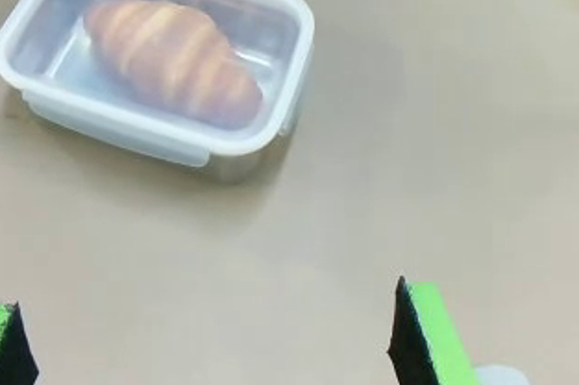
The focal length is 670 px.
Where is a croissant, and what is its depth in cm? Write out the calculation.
Location: (174, 56)
Opposite edges: (140, 98), (211, 20)
Size in the image = √((211 - 140)² + (98 - 20)²) = 105 px
True size ≈ 7.2 cm
Distance = focal length × true size / size in the image = 670 × 7.2 / 105 = 45.9 cm
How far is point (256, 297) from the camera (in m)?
0.39
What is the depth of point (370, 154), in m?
0.45
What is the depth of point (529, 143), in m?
0.45
